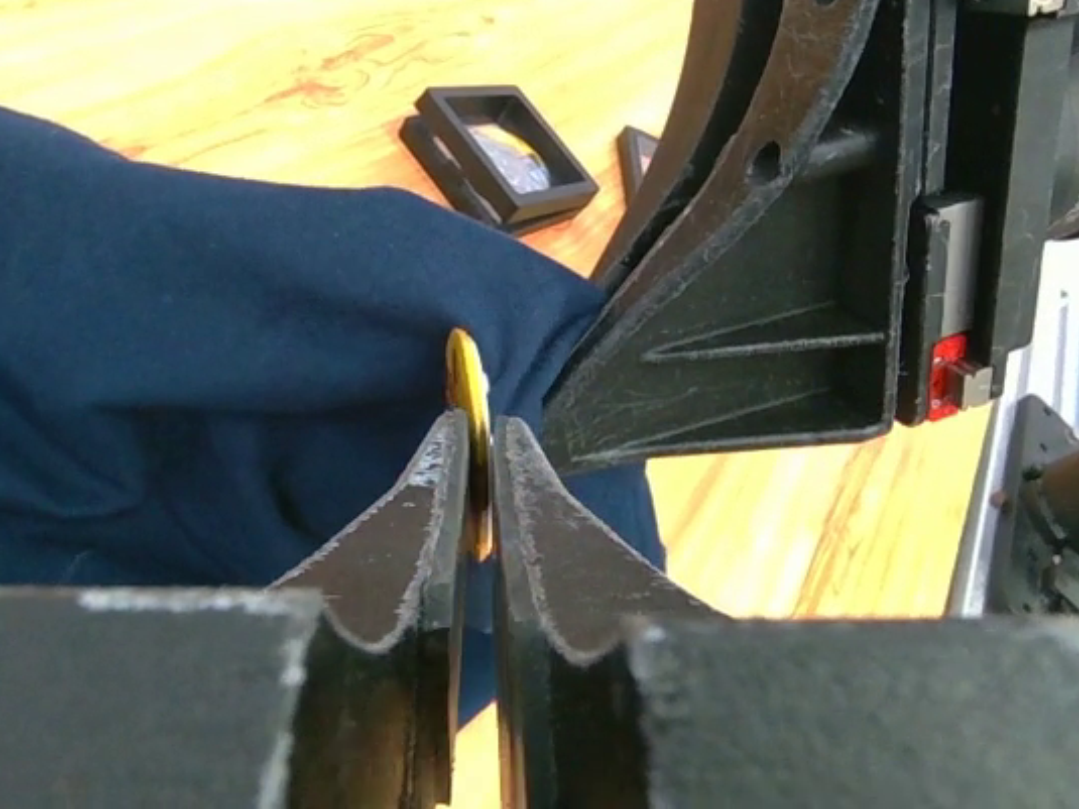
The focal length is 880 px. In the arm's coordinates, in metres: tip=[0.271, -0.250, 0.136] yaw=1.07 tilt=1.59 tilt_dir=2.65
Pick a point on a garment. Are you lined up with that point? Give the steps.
Garment: pixel (19, 360)
Where the gripper would land, going straight down: (272, 667)
Error right in the image ≈ -0.083 m
Error up in the image ≈ 0.047 m
Image right, in the arm's axes = (cos(yaw), sin(yaw)) = (cos(1.07), sin(1.07)) = (0.480, 0.877)
Image up, in the arm's axes = (-sin(yaw), cos(yaw)) = (-0.877, 0.480)
Move = error right × image right + error up × image up = -0.083 × (0.480, 0.877) + 0.047 × (-0.877, 0.480) = (-0.081, -0.050) m
Target = tip + move = (0.271, -0.250) + (-0.081, -0.050) = (0.190, -0.300) m
Distance to move = √((-0.081)² + (-0.050)²) = 0.095 m
Lined up (within 0.02 m)? 0.095 ≥ 0.02, so no
